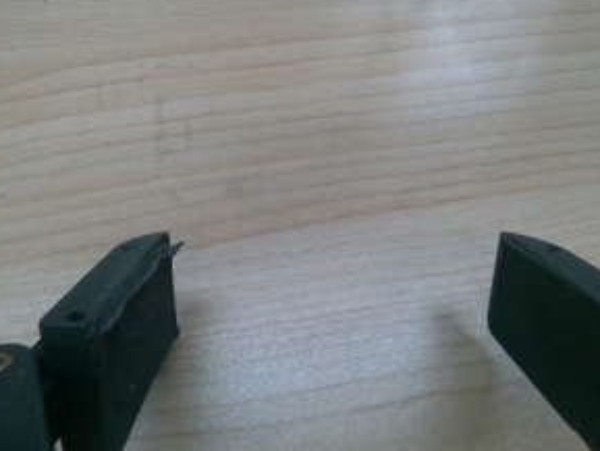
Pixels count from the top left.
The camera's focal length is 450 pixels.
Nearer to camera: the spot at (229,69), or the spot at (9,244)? spot at (9,244)
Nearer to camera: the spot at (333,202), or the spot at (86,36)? spot at (333,202)
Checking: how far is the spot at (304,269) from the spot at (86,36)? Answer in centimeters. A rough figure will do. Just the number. 12
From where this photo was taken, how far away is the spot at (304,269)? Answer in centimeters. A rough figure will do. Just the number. 12
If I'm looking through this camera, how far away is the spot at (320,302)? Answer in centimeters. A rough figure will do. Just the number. 11
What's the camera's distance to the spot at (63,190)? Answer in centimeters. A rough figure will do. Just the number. 13
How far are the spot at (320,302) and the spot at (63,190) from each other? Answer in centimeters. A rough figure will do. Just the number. 8
